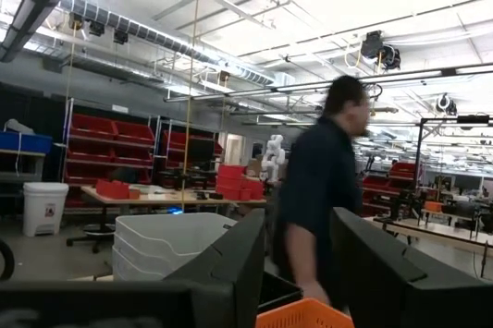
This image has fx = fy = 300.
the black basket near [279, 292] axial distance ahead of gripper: 25.6 cm.
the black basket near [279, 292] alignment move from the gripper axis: Right by 0.7 cm and down by 27.6 cm.
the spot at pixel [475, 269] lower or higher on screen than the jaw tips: Lower.
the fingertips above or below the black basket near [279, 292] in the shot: Above.
